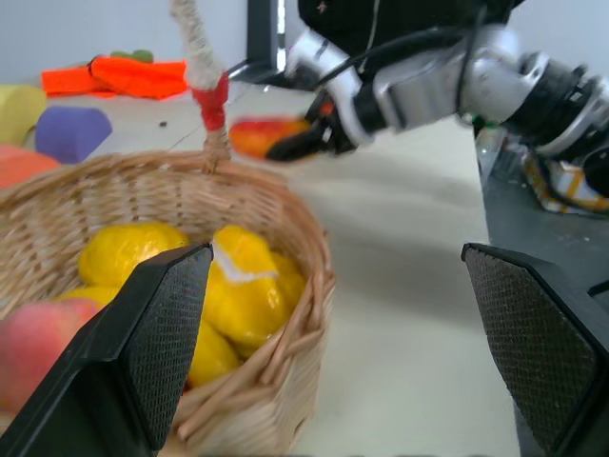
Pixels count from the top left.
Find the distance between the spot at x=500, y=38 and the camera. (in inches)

It's 11.0 inches away.

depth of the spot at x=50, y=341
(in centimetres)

17.6 centimetres, roughly.

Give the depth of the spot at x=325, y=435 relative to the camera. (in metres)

It's 0.211 metres away.

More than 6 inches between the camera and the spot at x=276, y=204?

Yep.

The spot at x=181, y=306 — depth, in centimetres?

About 8.1 centimetres.

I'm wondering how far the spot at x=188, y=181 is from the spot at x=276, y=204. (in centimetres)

They're about 6.8 centimetres apart.

